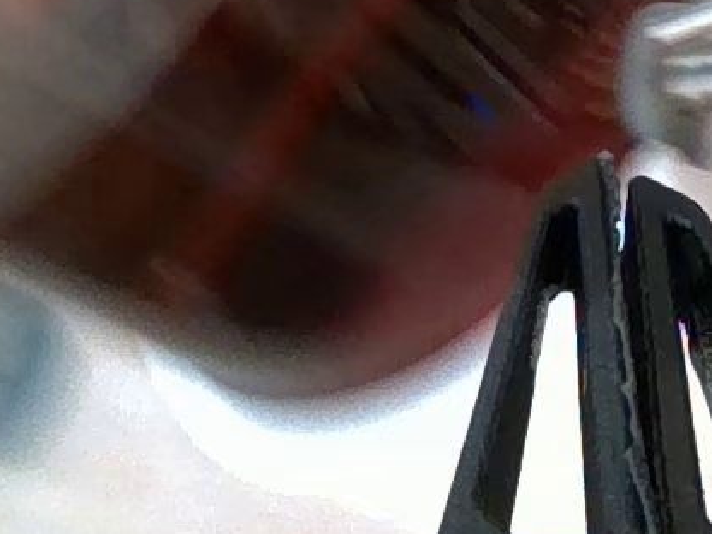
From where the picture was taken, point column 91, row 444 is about eighty centimetres away.
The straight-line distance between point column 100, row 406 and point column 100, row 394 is one centimetre.
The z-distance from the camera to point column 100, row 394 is eighty-two centimetres.
